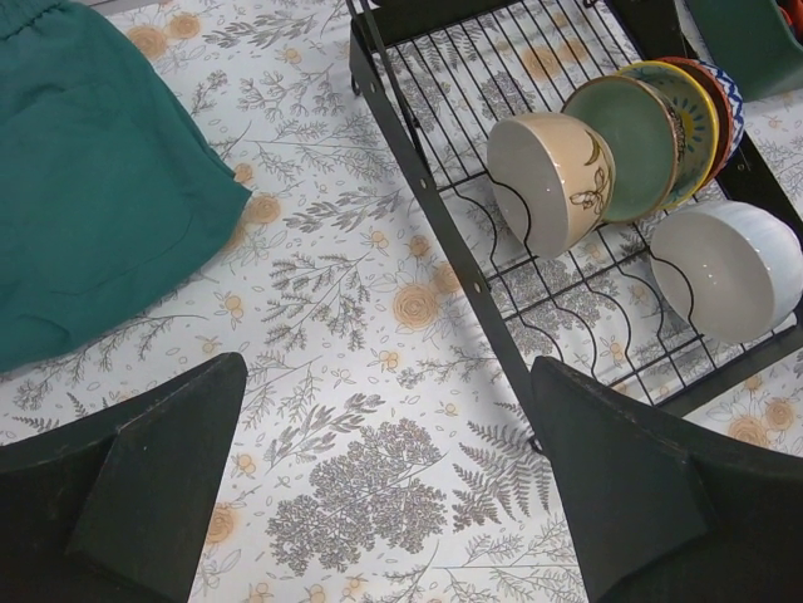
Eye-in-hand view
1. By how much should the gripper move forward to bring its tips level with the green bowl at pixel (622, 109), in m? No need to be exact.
0.28 metres along the approach axis.
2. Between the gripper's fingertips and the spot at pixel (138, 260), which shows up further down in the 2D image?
The gripper's fingertips are further down in the 2D image.
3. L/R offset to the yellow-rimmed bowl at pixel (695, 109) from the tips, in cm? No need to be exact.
My estimate is 23 centimetres to the right.
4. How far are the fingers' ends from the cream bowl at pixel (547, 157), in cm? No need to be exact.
Distance is 25 centimetres.
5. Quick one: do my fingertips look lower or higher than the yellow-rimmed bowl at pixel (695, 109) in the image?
The fingertips are lower in the image.
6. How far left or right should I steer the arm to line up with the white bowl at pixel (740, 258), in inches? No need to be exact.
Just about 10 inches to the right.
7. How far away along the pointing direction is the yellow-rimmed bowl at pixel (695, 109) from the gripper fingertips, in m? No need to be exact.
0.27 metres in the pointing direction.
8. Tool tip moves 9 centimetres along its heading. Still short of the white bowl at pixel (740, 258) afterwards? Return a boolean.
True
